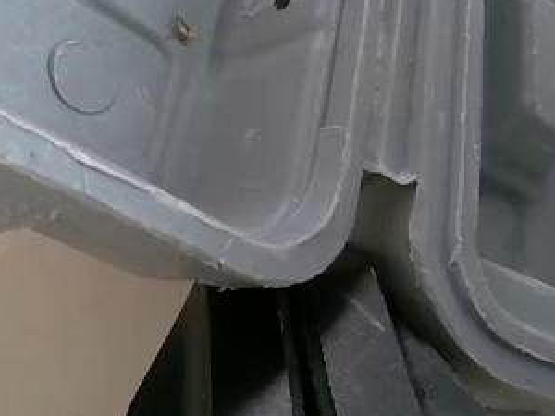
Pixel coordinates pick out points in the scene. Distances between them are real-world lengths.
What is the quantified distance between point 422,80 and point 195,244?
3.4cm

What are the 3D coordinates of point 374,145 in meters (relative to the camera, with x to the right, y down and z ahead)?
(0.010, -0.007, 0.076)

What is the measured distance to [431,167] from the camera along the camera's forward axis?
77 mm

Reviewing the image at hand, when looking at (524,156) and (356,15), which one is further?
(524,156)

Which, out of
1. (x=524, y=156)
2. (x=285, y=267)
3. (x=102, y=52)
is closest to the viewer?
(x=285, y=267)

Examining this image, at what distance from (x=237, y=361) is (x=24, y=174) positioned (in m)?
0.026

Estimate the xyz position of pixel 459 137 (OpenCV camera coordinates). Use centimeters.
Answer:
(1.9, -0.8, 8.0)

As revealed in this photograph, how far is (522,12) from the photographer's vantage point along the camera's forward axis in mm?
114

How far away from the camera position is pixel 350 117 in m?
0.076

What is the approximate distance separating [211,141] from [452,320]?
3.5cm

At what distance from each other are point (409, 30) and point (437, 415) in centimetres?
4.3

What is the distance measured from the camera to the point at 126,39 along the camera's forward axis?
0.093 m

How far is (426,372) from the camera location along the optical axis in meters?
0.071

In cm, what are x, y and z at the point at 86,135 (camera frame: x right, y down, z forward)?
(-2.3, -0.9, 8.6)

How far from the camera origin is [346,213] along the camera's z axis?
74 millimetres

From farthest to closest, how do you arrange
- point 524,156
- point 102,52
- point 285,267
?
point 524,156 → point 102,52 → point 285,267

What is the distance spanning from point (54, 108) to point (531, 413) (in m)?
0.067

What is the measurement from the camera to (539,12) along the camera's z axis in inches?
4.51

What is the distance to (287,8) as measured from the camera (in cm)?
8.8

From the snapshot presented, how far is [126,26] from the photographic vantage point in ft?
0.305

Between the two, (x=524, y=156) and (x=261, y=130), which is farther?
(x=524, y=156)

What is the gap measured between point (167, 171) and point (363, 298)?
0.031 m
